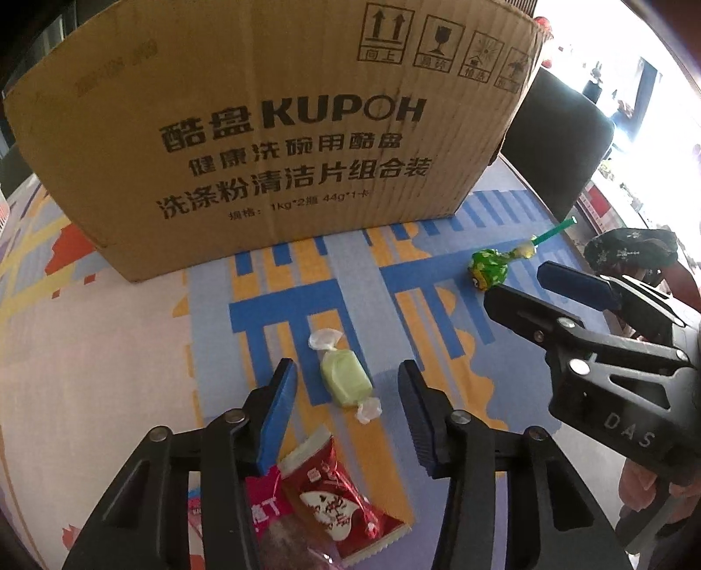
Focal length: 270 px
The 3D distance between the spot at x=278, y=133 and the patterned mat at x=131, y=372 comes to 5.7 inches.
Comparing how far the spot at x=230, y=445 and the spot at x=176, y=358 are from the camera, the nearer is the spot at x=230, y=445.
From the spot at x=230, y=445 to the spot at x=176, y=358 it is 3.3 inches.
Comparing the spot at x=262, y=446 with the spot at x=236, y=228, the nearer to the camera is the spot at x=262, y=446.
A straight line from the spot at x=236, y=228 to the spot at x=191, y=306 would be 2.0 inches long.
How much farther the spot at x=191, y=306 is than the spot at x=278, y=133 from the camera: 1.9 inches.
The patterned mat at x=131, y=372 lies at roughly 4.5 inches from the camera.
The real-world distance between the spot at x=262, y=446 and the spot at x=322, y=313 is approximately 3.3 inches.
